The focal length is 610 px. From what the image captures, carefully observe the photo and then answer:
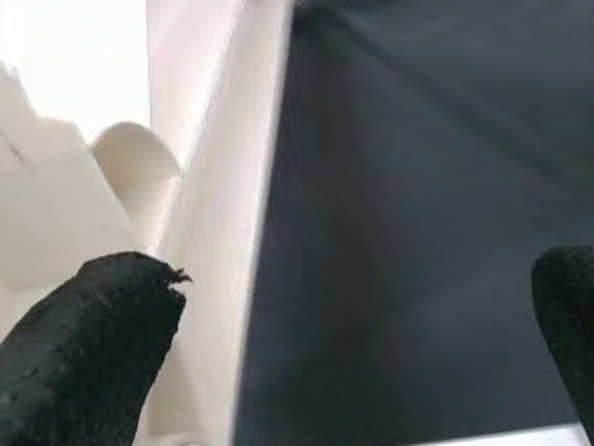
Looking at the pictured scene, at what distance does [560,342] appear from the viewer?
3.70 inches

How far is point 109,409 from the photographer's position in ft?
0.253

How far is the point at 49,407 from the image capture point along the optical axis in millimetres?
63

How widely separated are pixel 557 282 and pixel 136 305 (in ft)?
0.209

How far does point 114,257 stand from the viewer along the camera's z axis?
0.095 m

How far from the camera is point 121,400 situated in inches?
3.20

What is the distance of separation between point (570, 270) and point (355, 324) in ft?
0.585

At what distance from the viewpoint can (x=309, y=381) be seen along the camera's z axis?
24.7 centimetres

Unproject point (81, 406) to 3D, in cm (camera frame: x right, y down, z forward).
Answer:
(-2.4, 2.1, 6.9)

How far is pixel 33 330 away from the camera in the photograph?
72 mm

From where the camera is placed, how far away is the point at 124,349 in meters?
0.083

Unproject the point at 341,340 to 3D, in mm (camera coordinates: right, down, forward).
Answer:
(19, 50, 259)

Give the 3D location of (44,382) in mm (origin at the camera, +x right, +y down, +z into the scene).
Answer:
(-27, 17, 64)

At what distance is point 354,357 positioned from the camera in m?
0.248

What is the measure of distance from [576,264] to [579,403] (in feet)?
0.067
